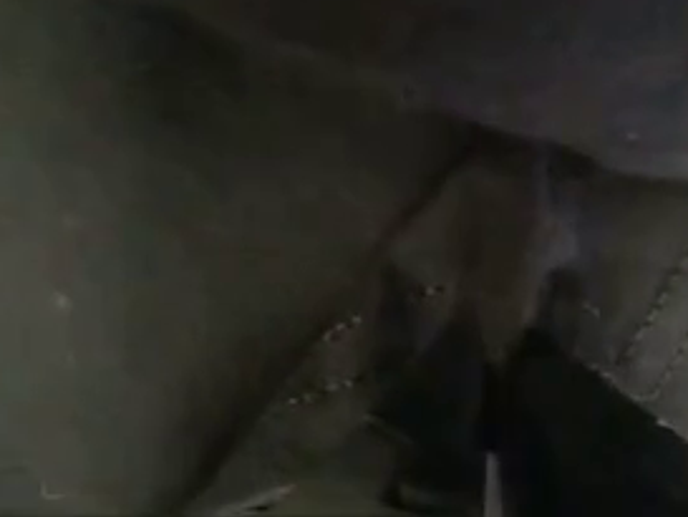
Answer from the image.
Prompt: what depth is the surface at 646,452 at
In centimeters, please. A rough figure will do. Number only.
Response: 7

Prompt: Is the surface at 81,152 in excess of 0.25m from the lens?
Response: No

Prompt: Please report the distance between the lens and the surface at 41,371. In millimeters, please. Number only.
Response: 117

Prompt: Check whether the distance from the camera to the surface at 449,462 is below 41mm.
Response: No

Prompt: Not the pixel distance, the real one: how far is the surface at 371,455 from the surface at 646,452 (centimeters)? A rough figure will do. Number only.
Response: 2

